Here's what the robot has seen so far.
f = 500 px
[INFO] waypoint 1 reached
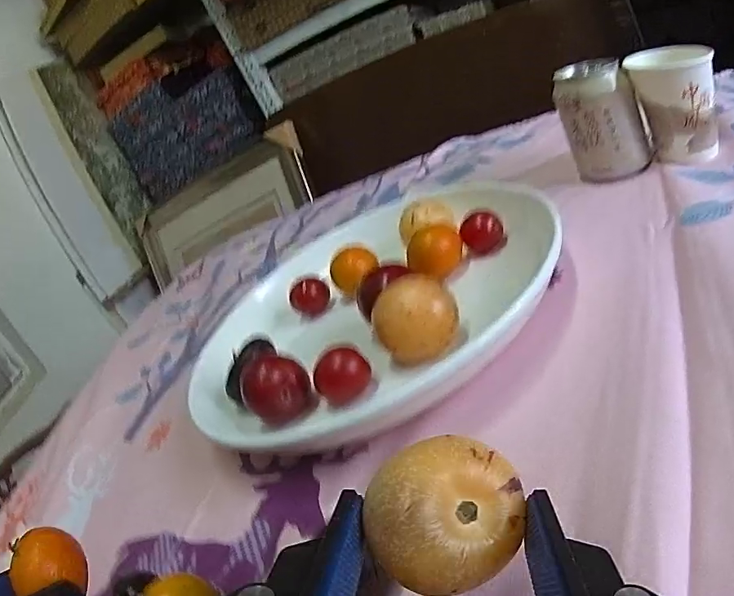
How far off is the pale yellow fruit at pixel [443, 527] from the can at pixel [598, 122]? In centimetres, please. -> 33.3 cm
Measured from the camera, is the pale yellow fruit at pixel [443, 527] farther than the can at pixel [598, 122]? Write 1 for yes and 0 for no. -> 0
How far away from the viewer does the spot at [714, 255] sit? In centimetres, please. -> 21.6 cm
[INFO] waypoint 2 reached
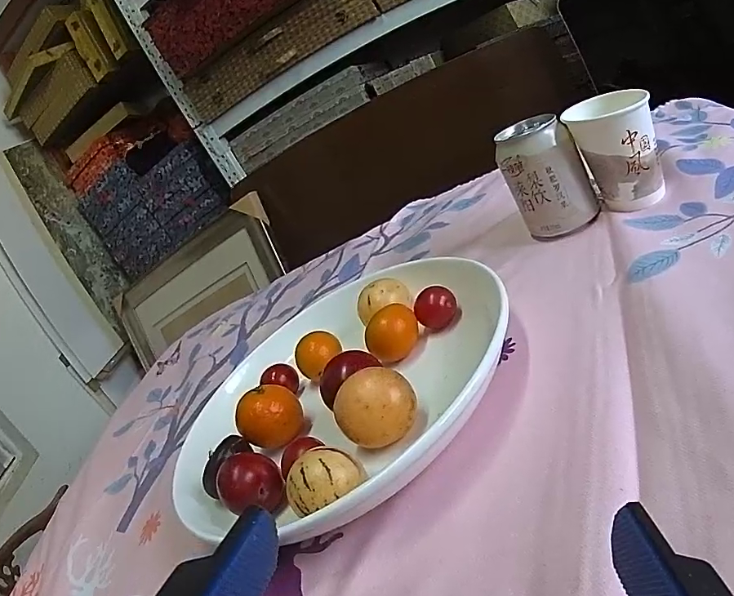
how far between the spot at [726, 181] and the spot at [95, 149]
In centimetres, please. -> 171.6 cm
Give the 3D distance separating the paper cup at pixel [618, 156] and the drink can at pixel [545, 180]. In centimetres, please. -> 5.9 cm
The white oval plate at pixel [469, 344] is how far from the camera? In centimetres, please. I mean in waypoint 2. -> 30.4 cm
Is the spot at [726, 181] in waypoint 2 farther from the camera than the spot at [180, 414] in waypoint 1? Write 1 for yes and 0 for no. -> 0
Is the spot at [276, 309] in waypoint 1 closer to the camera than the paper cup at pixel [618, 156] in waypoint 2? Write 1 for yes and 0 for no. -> 0
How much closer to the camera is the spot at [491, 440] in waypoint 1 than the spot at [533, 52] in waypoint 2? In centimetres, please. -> 78.7 cm
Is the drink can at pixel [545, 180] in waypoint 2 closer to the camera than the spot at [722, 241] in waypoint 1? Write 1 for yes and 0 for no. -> 0
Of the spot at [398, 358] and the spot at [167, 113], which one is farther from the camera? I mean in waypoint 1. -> The spot at [167, 113]
